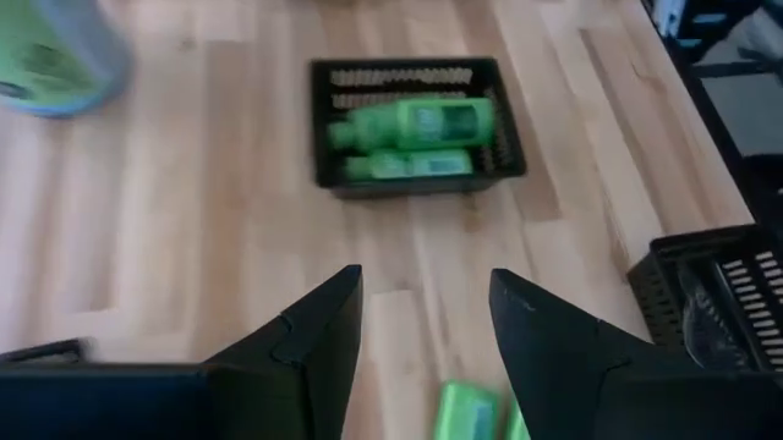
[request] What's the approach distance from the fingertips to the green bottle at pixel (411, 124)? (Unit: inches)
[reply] 8.9 inches
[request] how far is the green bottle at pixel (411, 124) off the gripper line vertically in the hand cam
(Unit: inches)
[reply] up by 0.9 inches
